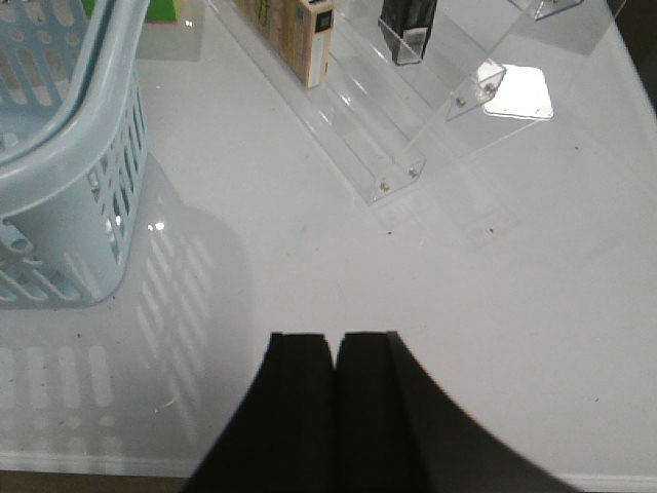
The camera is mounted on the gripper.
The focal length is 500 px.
- In this photo, does the surface at (265,358) lie less than 60 millimetres from the point the shot was taken from? Reply YES or NO.
= NO
- For this image, determine the depth of the surface at (655,368). Give it in mm. Digits only.
= 382
- Camera distance of the surface at (420,354)? Give it in mm. Digits only.
= 368
- Let me know the depth of the surface at (43,117). Give it in mm. Digits only.
= 422
- Work out how far the surface at (617,460) is from the camera's viewpoint. Give it in mm. Digits only.
= 344
- Where along the depth axis is the surface at (584,463), counting from the camera? Give it in mm. Digits only.
= 341
